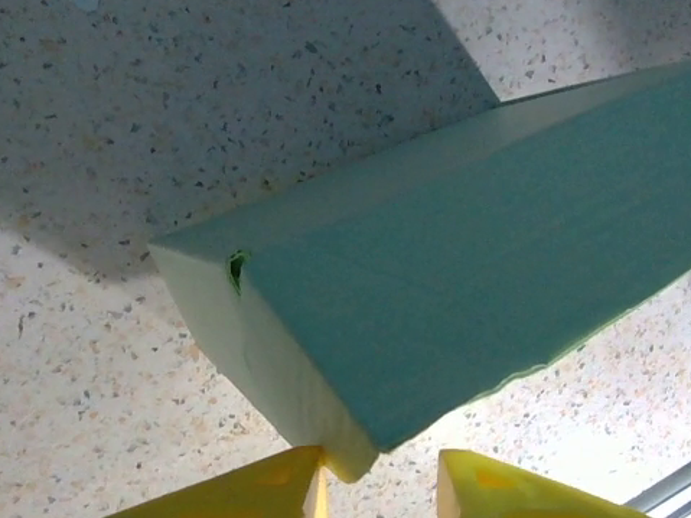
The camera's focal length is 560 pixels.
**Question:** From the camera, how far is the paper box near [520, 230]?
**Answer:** 100 mm

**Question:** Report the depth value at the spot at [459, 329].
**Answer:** 87 mm

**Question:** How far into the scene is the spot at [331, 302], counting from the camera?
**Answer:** 89 mm

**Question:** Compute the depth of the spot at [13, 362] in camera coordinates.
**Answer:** 183 mm

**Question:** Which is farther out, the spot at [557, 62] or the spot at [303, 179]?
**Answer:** the spot at [557, 62]

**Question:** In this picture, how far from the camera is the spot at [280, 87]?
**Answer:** 202 mm

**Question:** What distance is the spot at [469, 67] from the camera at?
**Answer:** 227 mm

